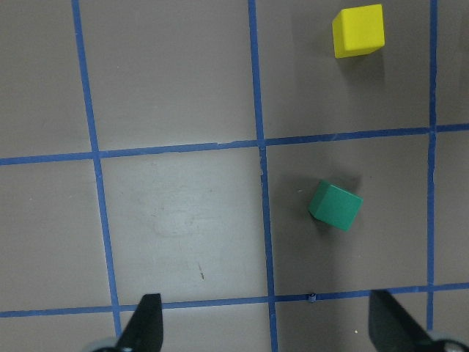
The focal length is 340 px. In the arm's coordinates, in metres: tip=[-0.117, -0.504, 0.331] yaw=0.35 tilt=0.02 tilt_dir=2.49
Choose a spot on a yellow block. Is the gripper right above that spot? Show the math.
Yellow block: pixel (357, 26)
Where the gripper would land: (249, 193)
Error right in the image ≈ 0.135 m
Error up in the image ≈ 0.214 m
Image right, in the arm's axes = (cos(yaw), sin(yaw)) = (cos(0.35), sin(0.35)) = (0.939, 0.343)
Image up, in the arm's axes = (-sin(yaw), cos(yaw)) = (-0.343, 0.939)
Move = error right × image right + error up × image up = 0.135 × (0.939, 0.343) + 0.214 × (-0.343, 0.939) = (0.053, 0.247) m
New position = tip + move = (-0.117, -0.504) + (0.053, 0.247) = (-0.064, -0.257) m
Distance to move = √(0.053² + 0.247²) = 0.253 m
Lined up (within 0.02 m)? 0.253 ≥ 0.02, so no
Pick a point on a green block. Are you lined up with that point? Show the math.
Green block: pixel (334, 205)
Where the gripper would land: (249, 193)
Error right in the image ≈ 0.110 m
Error up in the image ≈ -0.010 m
Image right, in the arm's axes = (cos(yaw), sin(yaw)) = (cos(0.35), sin(0.35)) = (0.939, 0.343)
Image up, in the arm's axes = (-sin(yaw), cos(yaw)) = (-0.343, 0.939)
Move = error right × image right + error up × image up = 0.110 × (0.939, 0.343) + (-0.010) × (-0.343, 0.939) = (0.107, 0.028) m
New position = tip + move = (-0.117, -0.504) + (0.107, 0.028) = (-0.010, -0.476) m
Distance to move = √(0.107² + 0.028²) = 0.111 m
Lined up (within 0.02 m)? 0.111 ≥ 0.02, so no
